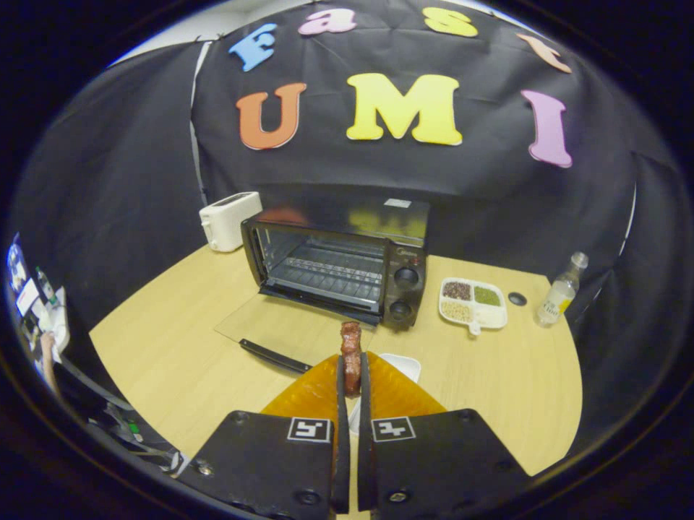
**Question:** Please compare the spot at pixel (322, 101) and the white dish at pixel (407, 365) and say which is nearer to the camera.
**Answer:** Should be the white dish at pixel (407, 365).

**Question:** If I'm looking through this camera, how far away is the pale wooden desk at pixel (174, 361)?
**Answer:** About 31.1cm.

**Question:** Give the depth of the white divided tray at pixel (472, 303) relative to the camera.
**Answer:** Roughly 43.8cm from the viewpoint.

